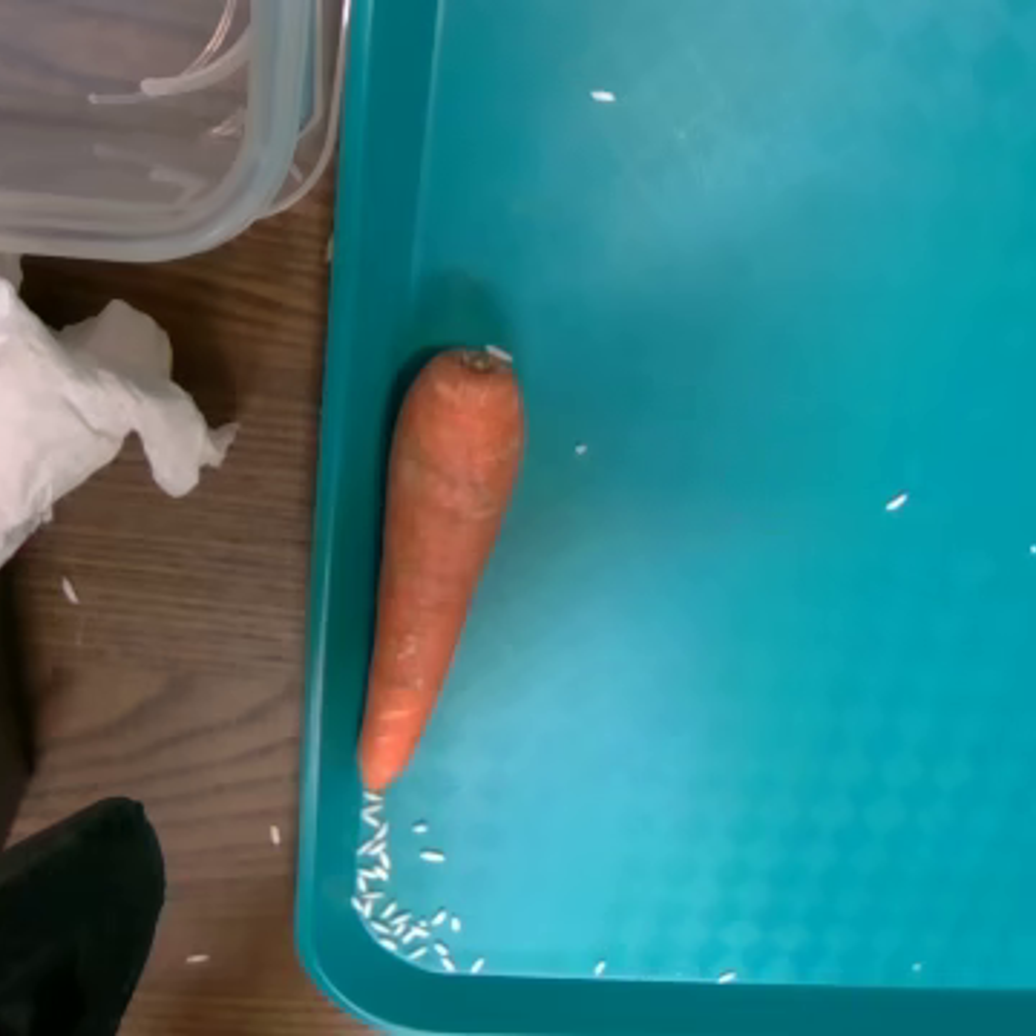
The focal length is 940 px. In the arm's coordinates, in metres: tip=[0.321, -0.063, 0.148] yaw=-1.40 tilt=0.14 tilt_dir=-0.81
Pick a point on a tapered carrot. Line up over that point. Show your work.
Tapered carrot: pixel (461, 433)
Going straight down, the gripper lands at: (532, 430)
Gap right in the picture: about -0.017 m
Gap up in the picture: about 0.008 m
Picture right, in the arm's axes = (cos(yaw), sin(yaw)) = (cos(-1.40), sin(-1.40)) = (0.170, -0.985)
Picture up, in the arm's axes = (-sin(yaw), cos(yaw)) = (0.985, 0.170)
Move = gap right * picture right + gap up * picture up = -0.017 * (0.170, -0.985) + 0.008 * (0.985, 0.170) = (0.005, 0.018) m
Goal = tip + move = (0.321, -0.063) + (0.005, 0.018) = (0.326, -0.045) m
Distance to move = sqrt(0.005^2 + 0.018^2) = 0.019 m
Lined up before moving (within 0.02 m)? 0.019 < 0.02, so yes
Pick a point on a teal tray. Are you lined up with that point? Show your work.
Teal tray: pixel (933, 271)
Going straight down, the gripper lands at: (532, 430)
Gap right in the picture: about 0.099 m
Gap up in the picture: about 0.039 m
Picture right, in the arm's axes = (cos(yaw), sin(yaw)) = (cos(-1.40), sin(-1.40)) = (0.170, -0.985)
Picture up, in the arm's axes = (-sin(yaw), cos(yaw)) = (0.985, 0.170)
Move = gap right * picture right + gap up * picture up = 0.099 * (0.170, -0.985) + 0.039 * (0.985, 0.170) = (0.055, -0.091) m
Goal = tip + move = (0.321, -0.063) + (0.055, -0.091) = (0.376, -0.154) m
Distance to move = sqrt(0.055^2 + (-0.091)^2) = 0.106 m
Lined up (within 0.02 m)? 0.106 >= 0.02, so no
